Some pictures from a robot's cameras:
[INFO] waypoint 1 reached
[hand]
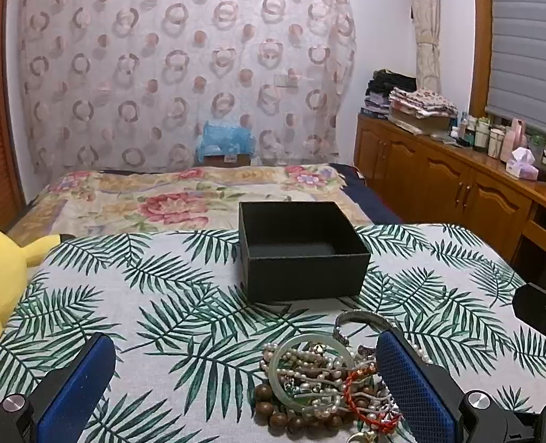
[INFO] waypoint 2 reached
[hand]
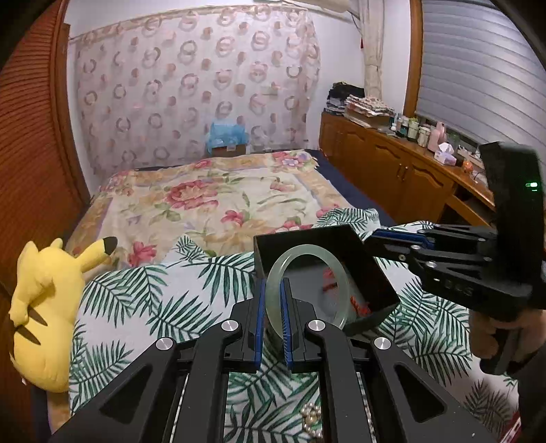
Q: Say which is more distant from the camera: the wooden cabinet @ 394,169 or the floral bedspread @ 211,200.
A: wooden cabinet
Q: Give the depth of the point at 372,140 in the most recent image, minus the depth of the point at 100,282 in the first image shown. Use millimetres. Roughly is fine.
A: 1107
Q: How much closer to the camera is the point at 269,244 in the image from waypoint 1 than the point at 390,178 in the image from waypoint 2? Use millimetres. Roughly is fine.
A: 921
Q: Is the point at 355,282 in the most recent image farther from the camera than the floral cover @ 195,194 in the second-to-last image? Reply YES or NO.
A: NO
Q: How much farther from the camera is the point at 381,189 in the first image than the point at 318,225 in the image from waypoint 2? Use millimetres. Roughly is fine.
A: 1400
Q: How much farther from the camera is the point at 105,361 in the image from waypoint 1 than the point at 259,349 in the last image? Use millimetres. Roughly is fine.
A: 25
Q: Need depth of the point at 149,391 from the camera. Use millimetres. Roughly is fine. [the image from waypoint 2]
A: 40
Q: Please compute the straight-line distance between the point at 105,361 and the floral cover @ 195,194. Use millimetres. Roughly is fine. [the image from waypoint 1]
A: 1233
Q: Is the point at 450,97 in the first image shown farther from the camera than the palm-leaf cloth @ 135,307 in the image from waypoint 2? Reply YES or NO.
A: YES
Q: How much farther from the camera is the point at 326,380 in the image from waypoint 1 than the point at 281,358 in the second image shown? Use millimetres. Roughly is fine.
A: 50
